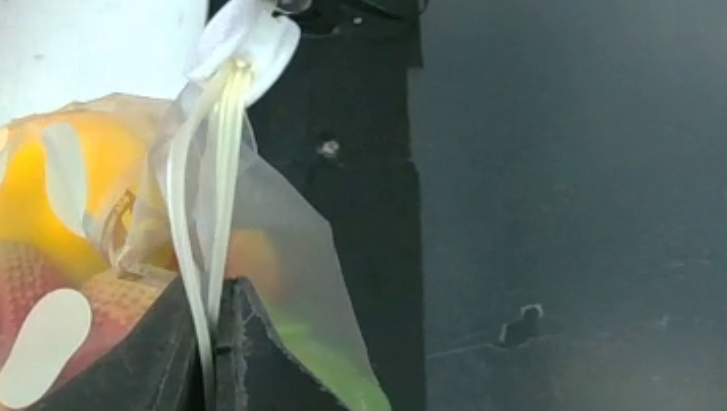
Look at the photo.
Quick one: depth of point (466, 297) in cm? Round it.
Around 50 cm
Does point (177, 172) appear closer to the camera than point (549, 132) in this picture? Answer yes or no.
Yes
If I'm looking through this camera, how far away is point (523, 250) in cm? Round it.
Around 53 cm
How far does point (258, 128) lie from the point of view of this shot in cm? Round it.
Around 49 cm
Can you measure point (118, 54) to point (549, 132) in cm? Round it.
Around 28 cm
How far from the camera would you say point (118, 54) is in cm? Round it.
Around 48 cm
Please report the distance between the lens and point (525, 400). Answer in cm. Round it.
Around 49 cm
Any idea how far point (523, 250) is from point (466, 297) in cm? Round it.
Around 5 cm
